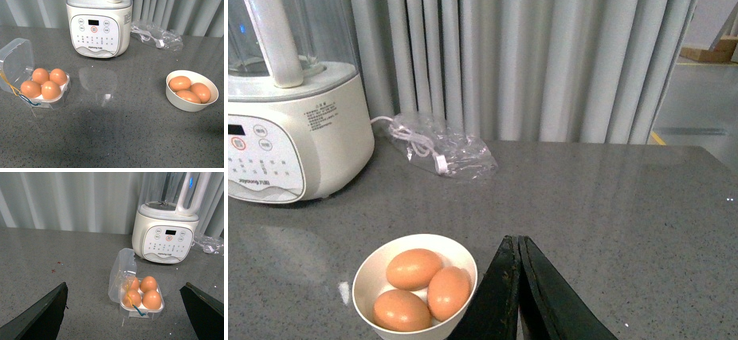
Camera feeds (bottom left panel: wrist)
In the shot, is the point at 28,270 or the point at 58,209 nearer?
the point at 28,270

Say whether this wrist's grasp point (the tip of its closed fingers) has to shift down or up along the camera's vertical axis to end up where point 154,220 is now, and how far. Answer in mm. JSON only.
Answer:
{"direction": "up", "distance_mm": 138}

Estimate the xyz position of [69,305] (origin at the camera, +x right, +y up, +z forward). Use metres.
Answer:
(-0.104, -0.116, 0.342)

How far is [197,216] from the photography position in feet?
1.45

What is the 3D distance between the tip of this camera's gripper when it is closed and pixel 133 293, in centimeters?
21.3

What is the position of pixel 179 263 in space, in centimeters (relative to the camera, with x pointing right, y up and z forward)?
(25.4, -2.2, 52.4)

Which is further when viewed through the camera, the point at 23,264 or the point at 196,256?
the point at 196,256

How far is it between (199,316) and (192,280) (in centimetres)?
42.3

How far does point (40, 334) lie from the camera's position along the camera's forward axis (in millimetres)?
68

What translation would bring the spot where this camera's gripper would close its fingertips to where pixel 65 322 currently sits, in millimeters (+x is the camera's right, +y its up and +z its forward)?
(-110, -120, 201)

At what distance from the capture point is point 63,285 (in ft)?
0.30

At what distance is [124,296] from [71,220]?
55.8 cm

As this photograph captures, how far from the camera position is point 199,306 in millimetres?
82

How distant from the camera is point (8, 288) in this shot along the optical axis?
380 mm

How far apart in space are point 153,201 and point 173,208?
8.1cm

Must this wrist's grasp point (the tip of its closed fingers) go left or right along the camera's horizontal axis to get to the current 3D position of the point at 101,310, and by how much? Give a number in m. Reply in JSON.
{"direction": "left", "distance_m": 0.033}

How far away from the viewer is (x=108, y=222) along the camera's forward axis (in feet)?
2.32

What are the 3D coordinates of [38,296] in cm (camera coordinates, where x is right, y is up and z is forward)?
(-18.9, -10.0, 35.9)

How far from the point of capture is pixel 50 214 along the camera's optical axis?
70.5 cm

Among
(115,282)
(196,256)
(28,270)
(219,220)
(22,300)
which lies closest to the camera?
(115,282)

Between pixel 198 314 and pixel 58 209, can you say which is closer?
pixel 198 314

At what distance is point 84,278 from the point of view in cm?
42.7

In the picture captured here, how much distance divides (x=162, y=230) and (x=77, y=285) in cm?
30.5

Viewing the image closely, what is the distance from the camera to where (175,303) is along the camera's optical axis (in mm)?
365

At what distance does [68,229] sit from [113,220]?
0.812 ft

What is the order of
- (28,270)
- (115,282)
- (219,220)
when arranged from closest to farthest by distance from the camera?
(115,282) < (28,270) < (219,220)

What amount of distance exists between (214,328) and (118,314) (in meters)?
0.27
